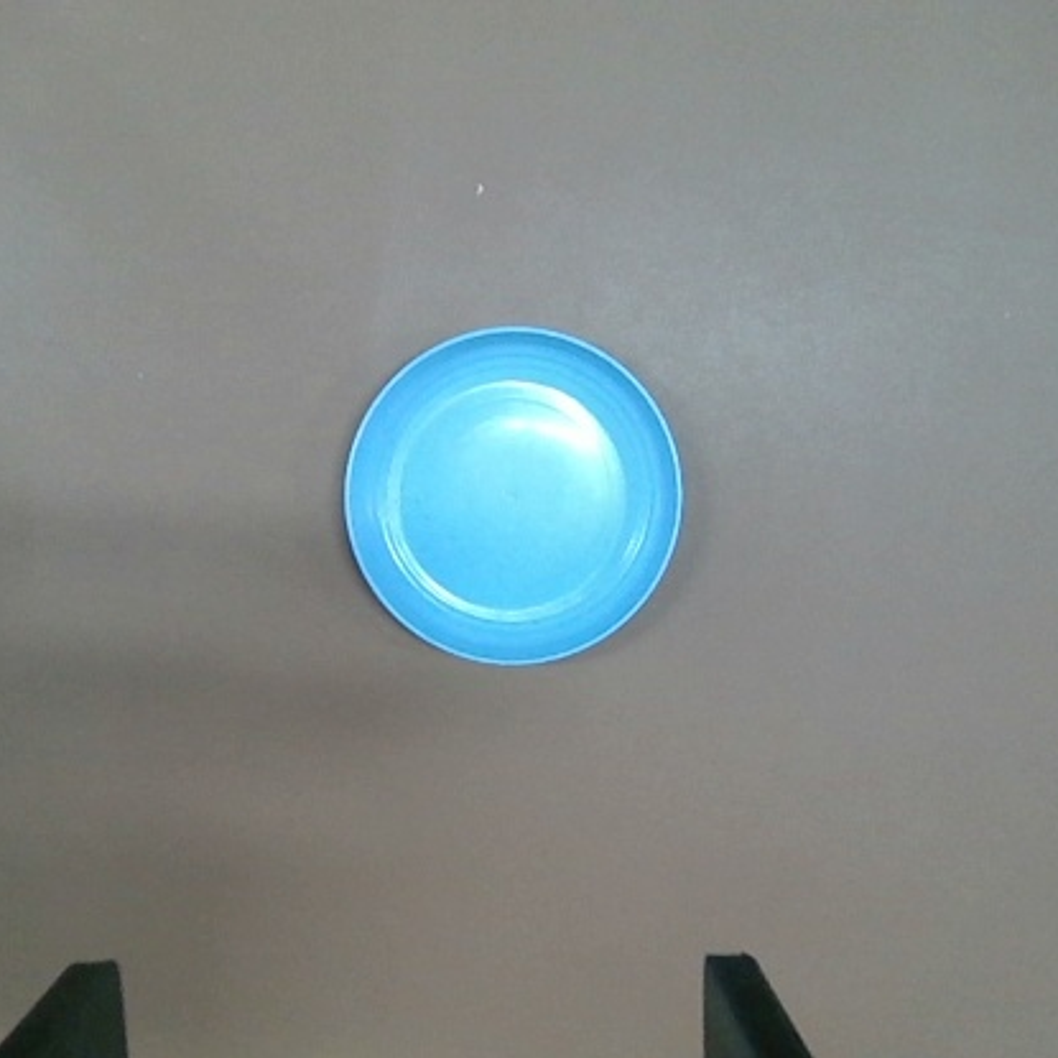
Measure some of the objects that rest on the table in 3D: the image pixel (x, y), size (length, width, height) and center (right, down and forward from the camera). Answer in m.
blue plate: [513, 495]; [0.193, 0.192, 0.016]; [-0.010, -0.017, 0.597] m

